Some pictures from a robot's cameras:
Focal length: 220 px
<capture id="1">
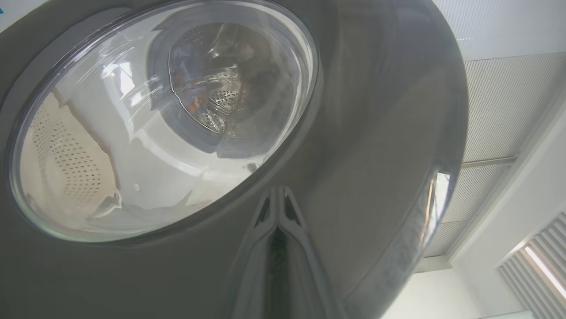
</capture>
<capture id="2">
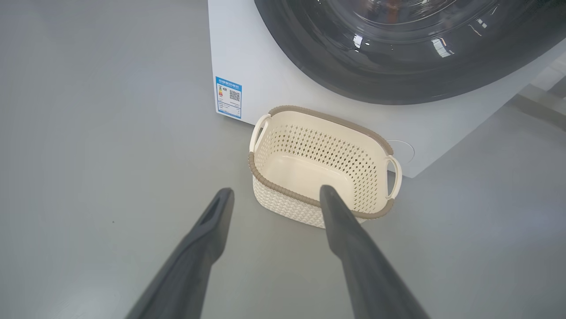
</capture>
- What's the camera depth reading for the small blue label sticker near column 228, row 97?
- about 51.7 cm
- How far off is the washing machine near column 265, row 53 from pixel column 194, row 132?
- about 26.2 cm
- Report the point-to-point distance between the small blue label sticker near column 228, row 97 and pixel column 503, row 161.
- about 91.3 cm
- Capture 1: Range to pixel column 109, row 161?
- about 45.2 cm
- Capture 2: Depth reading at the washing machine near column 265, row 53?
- about 41.3 cm
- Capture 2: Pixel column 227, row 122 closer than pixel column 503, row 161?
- yes
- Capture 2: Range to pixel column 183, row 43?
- about 71.8 cm
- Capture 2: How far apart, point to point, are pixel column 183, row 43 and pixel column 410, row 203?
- about 83.4 cm
